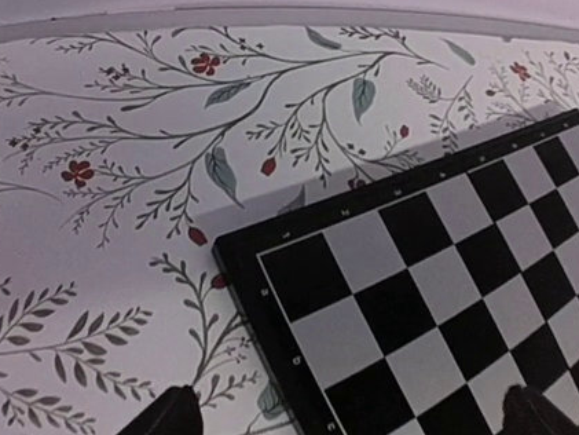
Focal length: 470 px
Question: What's the camera's distance to the board @ [493, 267]?
[a] 15 in [b] 9 in [c] 24 in [d] 6 in
Answer: b

Question: Which way is the board @ [493, 267] from the gripper, left or right?
[a] left [b] right
Answer: b

Question: How far is the floral cloth @ [85, 164] from my fingertips?
[a] 7 in [b] 12 in
Answer: a

